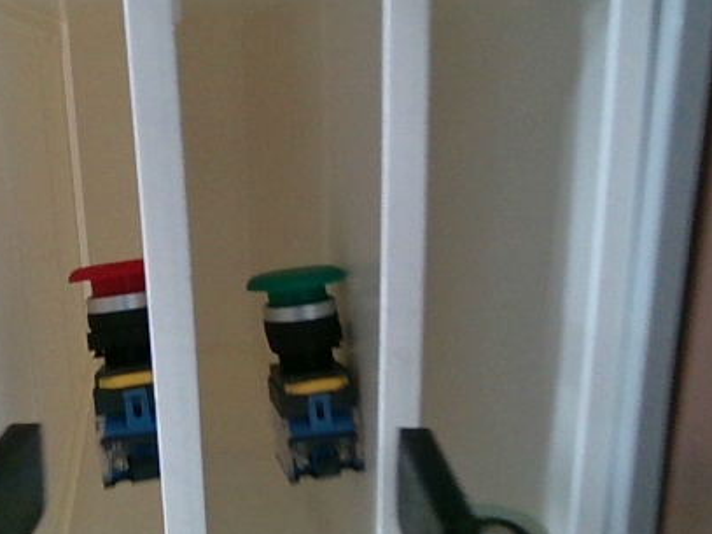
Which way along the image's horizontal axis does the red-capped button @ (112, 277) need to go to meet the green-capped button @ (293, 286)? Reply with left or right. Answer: right
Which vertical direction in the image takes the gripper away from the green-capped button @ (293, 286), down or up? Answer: down
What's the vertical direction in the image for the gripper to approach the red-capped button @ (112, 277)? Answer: up
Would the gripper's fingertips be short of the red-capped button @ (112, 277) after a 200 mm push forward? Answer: no
